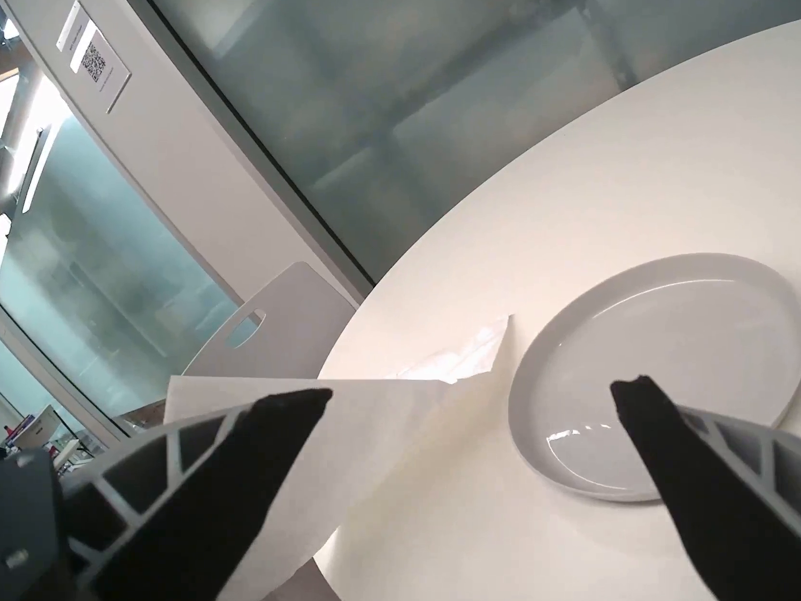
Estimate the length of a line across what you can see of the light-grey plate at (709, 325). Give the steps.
Real size ~ 18.2 cm
Opposite edges: (522, 455), (792, 289)
Size in the image = sqrt((792 - 522)**2 + (455 - 289)**2) = 317 px
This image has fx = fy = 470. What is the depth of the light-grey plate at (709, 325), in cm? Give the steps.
Distance from the camera = focal length * real size / size in the image = 470 * 18.2 / 317 = 27.0 cm
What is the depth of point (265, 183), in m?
1.264
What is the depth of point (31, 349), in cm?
304.5
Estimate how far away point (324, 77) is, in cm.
112.3
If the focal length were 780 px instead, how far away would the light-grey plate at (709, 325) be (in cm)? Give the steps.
Distance from the camera = focal length * real size / size in the image = 780 * 18.2 / 317 = 44.8 cm
